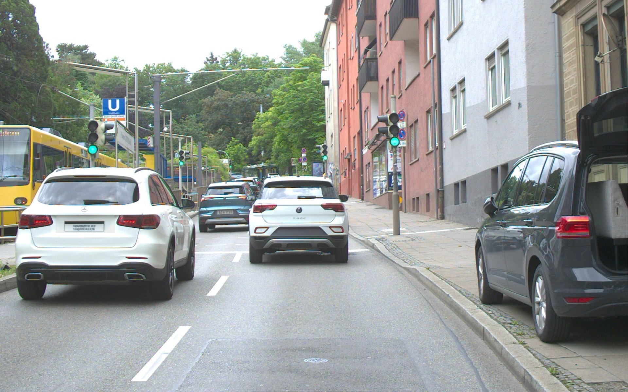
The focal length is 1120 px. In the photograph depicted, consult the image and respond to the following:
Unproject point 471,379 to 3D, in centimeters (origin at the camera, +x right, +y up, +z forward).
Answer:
(125, -146, 879)

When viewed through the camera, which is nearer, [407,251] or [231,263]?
[231,263]

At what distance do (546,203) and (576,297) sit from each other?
3.29 ft

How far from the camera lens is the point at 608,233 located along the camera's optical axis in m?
8.98

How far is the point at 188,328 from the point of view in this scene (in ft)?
37.5

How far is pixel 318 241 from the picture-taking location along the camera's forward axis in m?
18.7

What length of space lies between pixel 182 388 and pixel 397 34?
39.9 m

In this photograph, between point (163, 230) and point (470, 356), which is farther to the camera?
point (163, 230)

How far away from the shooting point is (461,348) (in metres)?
10.4

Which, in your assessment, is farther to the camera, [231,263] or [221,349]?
[231,263]

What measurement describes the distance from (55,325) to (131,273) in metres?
1.06

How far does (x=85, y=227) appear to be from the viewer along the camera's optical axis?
492 inches

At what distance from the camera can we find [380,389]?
830cm

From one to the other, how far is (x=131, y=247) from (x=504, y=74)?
1521 centimetres

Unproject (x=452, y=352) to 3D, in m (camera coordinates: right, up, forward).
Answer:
(1.25, -1.41, 9.93)

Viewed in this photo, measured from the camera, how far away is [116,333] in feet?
36.9

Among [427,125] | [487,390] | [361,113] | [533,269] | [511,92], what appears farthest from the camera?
[361,113]

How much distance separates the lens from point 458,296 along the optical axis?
1337 cm

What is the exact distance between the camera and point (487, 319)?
11173mm

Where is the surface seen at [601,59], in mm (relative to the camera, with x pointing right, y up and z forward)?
(4659, 2112, 17997)

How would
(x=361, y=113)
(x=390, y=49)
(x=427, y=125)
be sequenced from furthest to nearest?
1. (x=361, y=113)
2. (x=390, y=49)
3. (x=427, y=125)

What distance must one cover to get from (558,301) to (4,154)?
27594mm

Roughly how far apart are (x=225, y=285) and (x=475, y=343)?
6328mm
